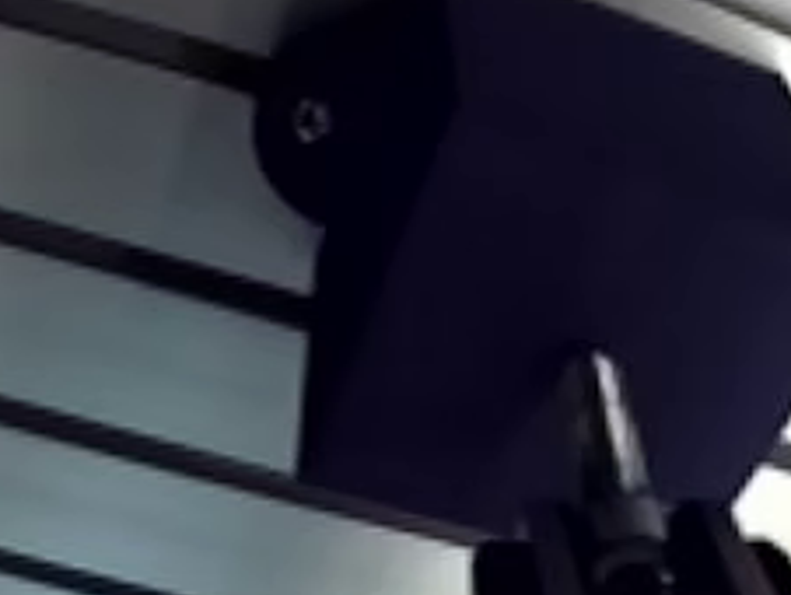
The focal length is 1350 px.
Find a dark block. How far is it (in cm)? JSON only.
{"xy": [565, 173], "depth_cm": 19.1}
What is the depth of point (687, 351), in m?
0.211
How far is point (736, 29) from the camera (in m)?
0.248
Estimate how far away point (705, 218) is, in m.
0.196
